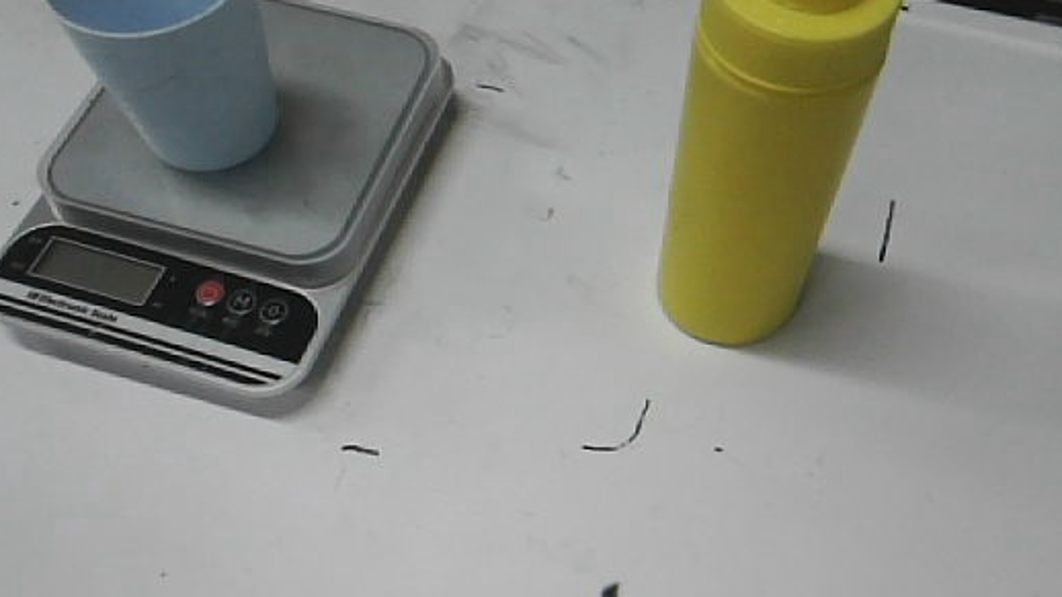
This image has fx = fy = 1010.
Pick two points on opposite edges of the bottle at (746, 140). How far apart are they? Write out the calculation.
Physical size ~ 5.8 cm
Edge pixels: (680, 129), (846, 159)
Apparent size = sqrt((846 - 680)**2 + (159 - 129)**2) = 169 px
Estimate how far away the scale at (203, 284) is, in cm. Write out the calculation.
Physical size ~ 14.7 cm
Edge pixels: (74, 113), (370, 261)
Apparent size = sqrt((370 - 74)**2 + (261 - 113)**2) = 331 px
Depth = focal length * physical size / apparent size = 1010 * 14.7 / 331 = 44.9 cm
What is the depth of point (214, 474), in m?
0.408
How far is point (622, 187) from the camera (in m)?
0.487
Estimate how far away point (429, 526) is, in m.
0.400
